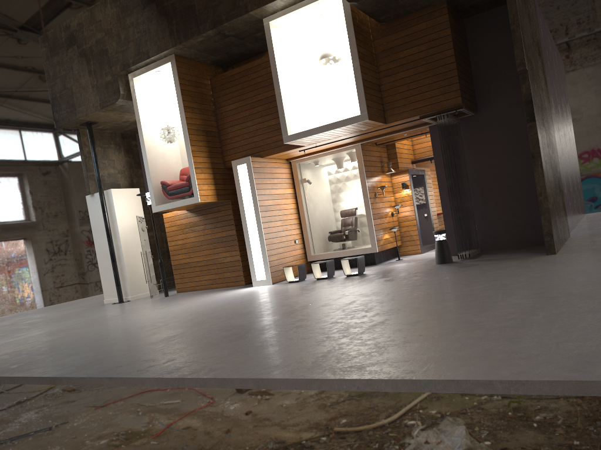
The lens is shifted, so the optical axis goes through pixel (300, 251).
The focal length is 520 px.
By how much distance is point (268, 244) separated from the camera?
12460mm

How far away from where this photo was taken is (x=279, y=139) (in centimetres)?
1234

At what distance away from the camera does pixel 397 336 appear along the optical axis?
4872 millimetres

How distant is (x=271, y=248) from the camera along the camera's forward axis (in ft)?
41.0

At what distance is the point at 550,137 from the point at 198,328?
8271 millimetres

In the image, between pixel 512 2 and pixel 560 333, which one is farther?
pixel 512 2

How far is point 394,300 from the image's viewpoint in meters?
6.97

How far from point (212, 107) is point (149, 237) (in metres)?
5.33

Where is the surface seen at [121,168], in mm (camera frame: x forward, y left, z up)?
(15921, 5492, 2531)

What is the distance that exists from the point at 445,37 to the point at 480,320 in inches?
282

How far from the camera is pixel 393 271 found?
10.7 m

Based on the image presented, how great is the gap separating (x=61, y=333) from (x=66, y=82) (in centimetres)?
761

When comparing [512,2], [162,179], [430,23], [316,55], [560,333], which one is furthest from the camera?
[162,179]

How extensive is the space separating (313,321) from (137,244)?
33.1 ft

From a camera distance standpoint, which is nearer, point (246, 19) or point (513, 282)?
point (513, 282)

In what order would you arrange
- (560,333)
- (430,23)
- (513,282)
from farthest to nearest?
(430,23) → (513,282) → (560,333)

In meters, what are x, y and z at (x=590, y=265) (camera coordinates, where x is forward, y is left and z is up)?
(7.15, -3.98, -0.20)

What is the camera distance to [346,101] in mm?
12187

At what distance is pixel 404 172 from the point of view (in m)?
13.9

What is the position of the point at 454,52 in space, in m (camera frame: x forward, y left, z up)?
(10.10, -2.99, 3.86)

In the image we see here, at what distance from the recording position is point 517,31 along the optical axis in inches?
345

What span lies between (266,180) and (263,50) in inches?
129

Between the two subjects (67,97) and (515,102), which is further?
(67,97)
